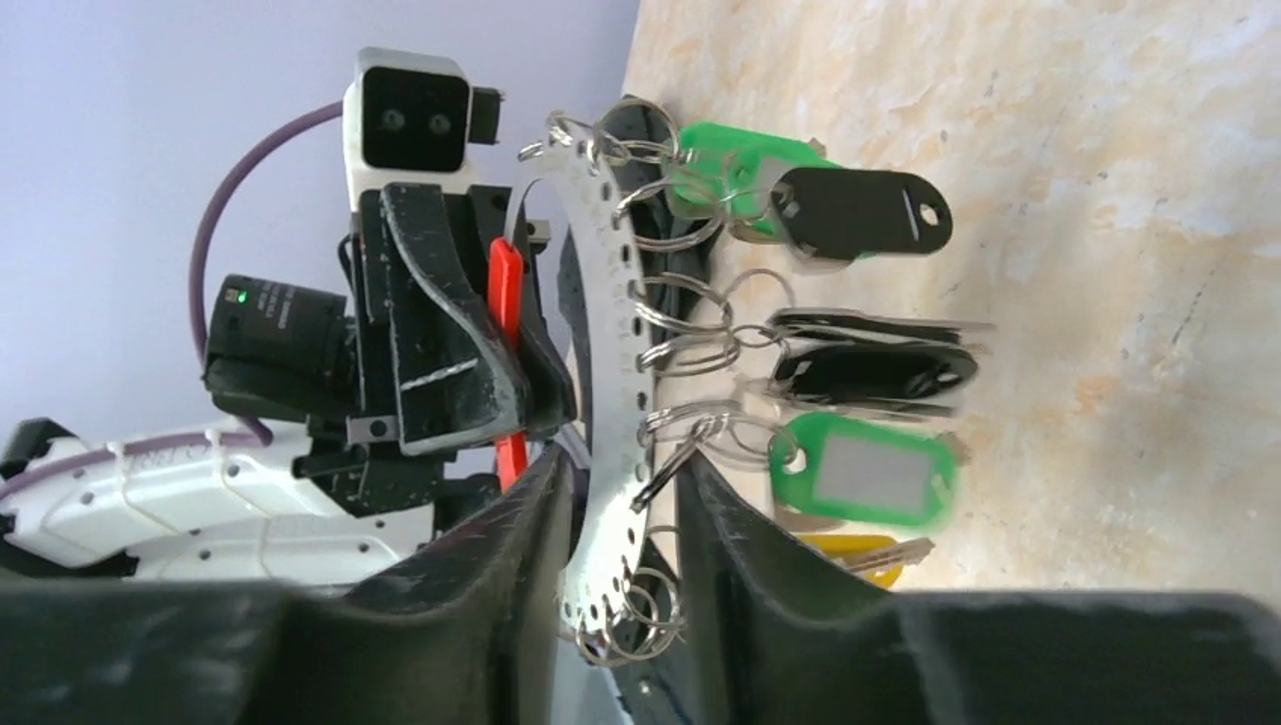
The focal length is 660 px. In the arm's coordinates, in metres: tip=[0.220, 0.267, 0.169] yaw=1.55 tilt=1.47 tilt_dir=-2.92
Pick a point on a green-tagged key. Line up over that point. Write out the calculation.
Green-tagged key: at (873, 472)
Where the gripper would land: (623, 457)
Gap right in the image ≈ 0.023 m
Gap up in the image ≈ -0.004 m
Image right, in the arm's axes = (cos(yaw), sin(yaw)) = (cos(1.55), sin(1.55)) = (0.021, 1.000)
Image up, in the arm's axes = (-sin(yaw), cos(yaw)) = (-1.000, 0.021)
Move = gap right × image right + gap up × image up = 0.023 × (0.021, 1.000) + (-0.004) × (-1.000, 0.021) = (0.004, 0.023) m
New position = tip + move = (0.220, 0.267) + (0.004, 0.023) = (0.224, 0.290) m
Length of the move = √(0.004² + 0.023²) = 0.023 m
Already lined up (within 0.02 m)? 0.023 ≥ 0.02, so no
